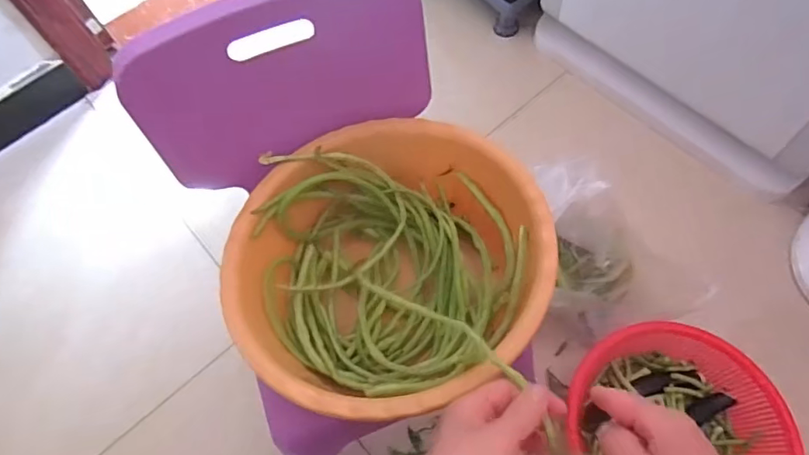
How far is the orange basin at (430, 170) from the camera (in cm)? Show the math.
Edge pixels: (220, 270), (556, 270)
True size ≈ 33.1 cm
Size in pixels = 556 − 220 = 336 px
Focal length ≈ 530 px
Depth = focal length × true size ÷ size in pixels = 530 × 33.1 ÷ 336 = 52.2 cm
